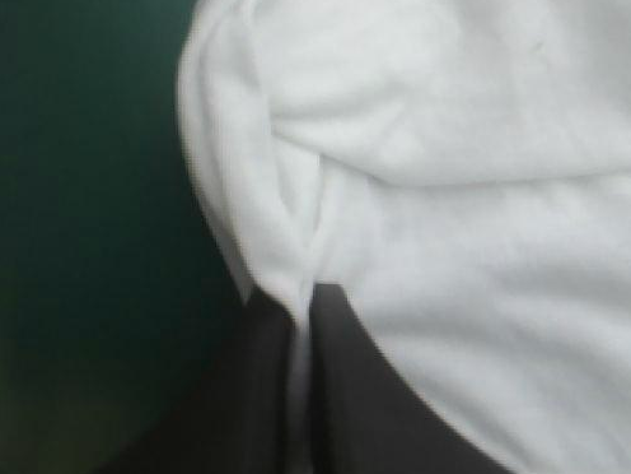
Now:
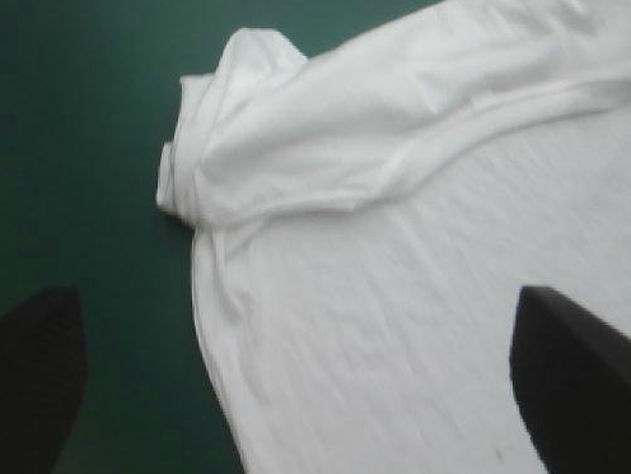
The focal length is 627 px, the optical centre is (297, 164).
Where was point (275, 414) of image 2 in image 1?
out of view
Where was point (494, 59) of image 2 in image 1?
out of view
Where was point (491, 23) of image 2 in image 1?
out of view
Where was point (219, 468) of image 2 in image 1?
out of view
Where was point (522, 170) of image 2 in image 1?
out of view
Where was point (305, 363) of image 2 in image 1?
out of view
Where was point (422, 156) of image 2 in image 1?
out of view
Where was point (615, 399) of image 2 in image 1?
on the gripper
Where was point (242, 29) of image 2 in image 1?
out of view
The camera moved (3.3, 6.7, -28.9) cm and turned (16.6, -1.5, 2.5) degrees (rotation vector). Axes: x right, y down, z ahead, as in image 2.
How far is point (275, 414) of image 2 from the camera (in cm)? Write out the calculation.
Same point in image 1: out of view, so can't triangulate
Estimated depth ≈ 34.6 cm
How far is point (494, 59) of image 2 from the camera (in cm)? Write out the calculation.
Same point in image 1: out of view, so can't triangulate
Estimated depth ≈ 39.1 cm
